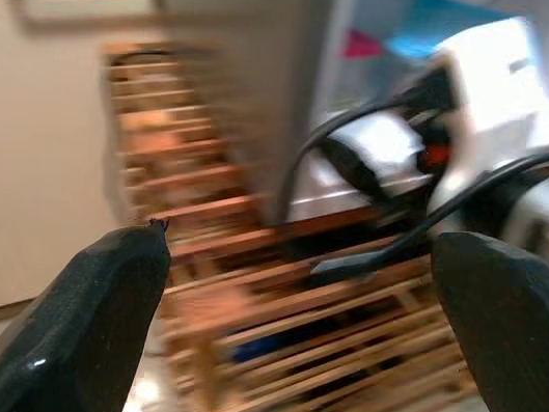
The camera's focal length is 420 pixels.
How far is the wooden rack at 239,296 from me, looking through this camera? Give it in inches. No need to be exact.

Estimated at 12 in.

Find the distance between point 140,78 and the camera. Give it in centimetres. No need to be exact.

Looks like 55 cm.

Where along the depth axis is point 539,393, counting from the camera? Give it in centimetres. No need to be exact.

I'd estimate 7 cm.

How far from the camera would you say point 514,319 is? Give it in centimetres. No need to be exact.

I'd say 7 cm.

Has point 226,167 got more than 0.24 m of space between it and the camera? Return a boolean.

true

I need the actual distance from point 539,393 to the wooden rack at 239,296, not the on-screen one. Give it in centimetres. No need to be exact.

I'd say 25 cm.

